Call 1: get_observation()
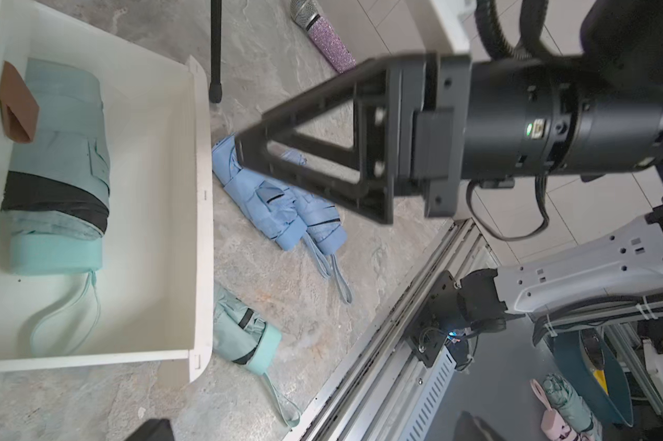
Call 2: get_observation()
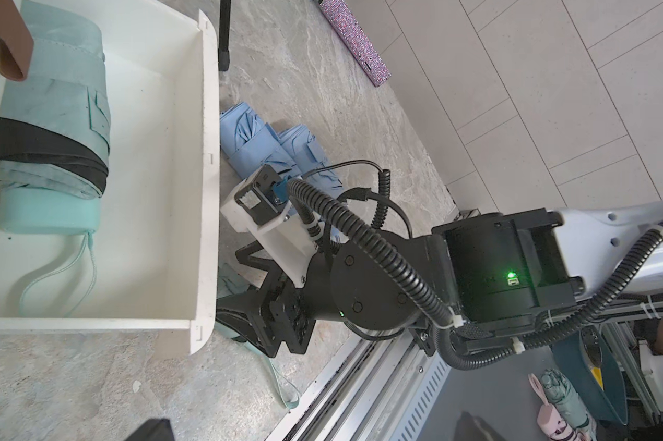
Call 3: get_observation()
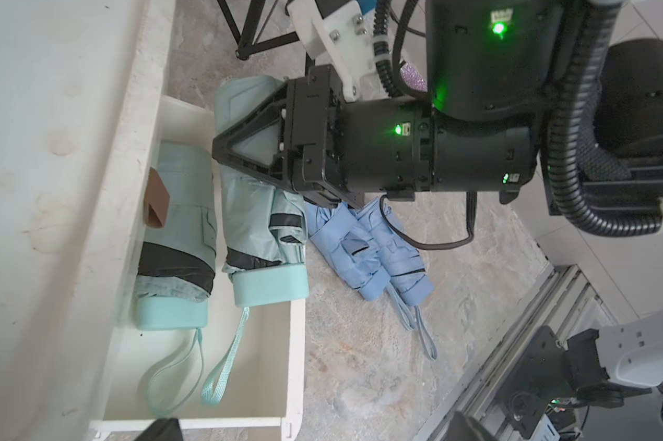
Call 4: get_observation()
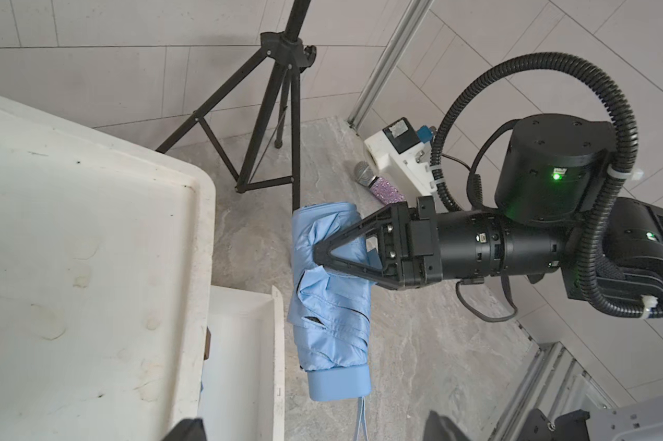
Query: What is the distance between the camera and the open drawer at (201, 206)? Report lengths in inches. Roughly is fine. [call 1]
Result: approx. 11 in
